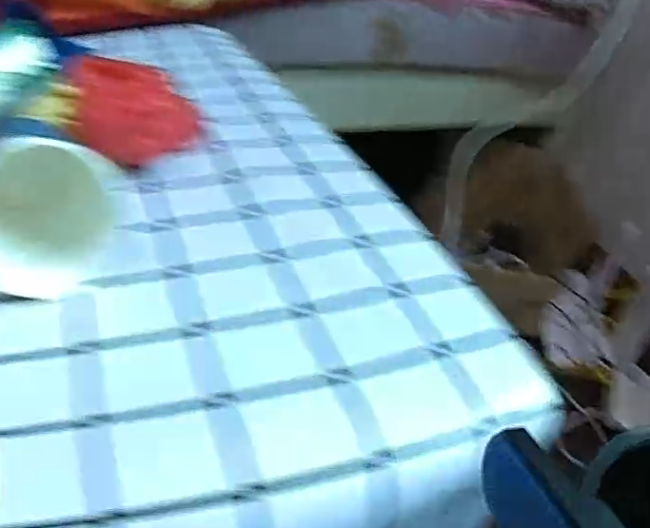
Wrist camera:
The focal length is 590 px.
the depth at the surface at 539,270?
a: 433.3 centimetres
b: 203.2 centimetres
c: 95.3 centimetres
d: 44.7 centimetres
c: 95.3 centimetres
Estimate depth: the surface at 335,170.
a: 34.7 centimetres
b: 7.9 centimetres
c: 16.6 centimetres
a: 34.7 centimetres
I want to know how far the surface at 226,281 is from the camera.
a: 54.1 centimetres
b: 25.3 centimetres
c: 5.5 centimetres
d: 11.8 centimetres
b: 25.3 centimetres
How far apart, point to point, are the surface at 558,180 and the surface at 226,281?
a: 165.6 centimetres
b: 27.0 centimetres
c: 49.5 centimetres
d: 90.5 centimetres
d: 90.5 centimetres
